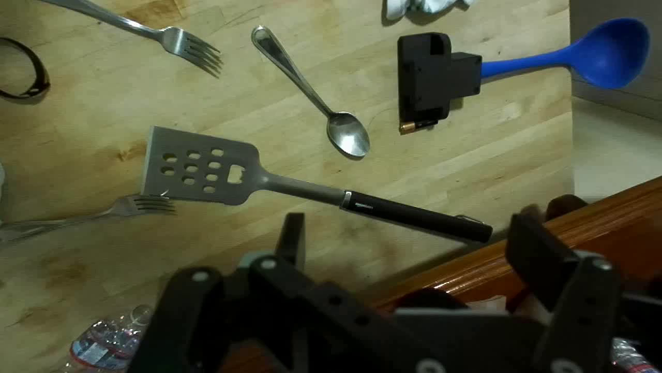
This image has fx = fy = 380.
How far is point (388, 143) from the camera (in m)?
0.506
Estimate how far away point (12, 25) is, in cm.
37.3
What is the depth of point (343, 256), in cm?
57.1
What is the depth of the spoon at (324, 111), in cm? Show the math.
Actual size ≈ 19.0 cm
Endpoints: (251, 37), (366, 153)
Apparent size = √((366 - 251)² + (153 - 37)²) = 163 px
Distance from the camera = focal length · actual size / apparent size = 380 · 19.0 / 163 = 44.3 cm
